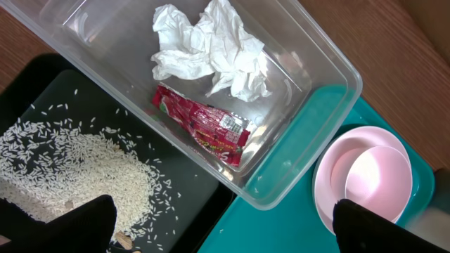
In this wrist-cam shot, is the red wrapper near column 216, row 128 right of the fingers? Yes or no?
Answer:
No
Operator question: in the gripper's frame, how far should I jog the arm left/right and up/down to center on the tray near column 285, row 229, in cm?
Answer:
The sideways and vertical offset from the gripper's axis to the tray near column 285, row 229 is 9.3 cm right and 22.7 cm down.
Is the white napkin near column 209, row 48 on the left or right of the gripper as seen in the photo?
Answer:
Left for the white napkin near column 209, row 48.
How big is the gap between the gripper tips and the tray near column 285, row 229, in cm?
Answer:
roughly 30.4 cm
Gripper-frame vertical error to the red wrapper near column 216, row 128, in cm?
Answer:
The up/down move of the end effector in its own frame that lines it up with the red wrapper near column 216, row 128 is 6.4 cm down.
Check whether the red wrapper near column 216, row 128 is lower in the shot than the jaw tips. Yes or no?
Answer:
No.
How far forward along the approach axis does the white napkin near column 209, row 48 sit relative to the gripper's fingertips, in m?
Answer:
The white napkin near column 209, row 48 is 0.204 m ahead.
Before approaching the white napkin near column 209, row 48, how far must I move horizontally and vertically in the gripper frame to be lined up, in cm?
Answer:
The gripper should go 1.8 cm left and 3.9 cm up.
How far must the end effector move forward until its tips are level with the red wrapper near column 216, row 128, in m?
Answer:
Something like 0.202 m.
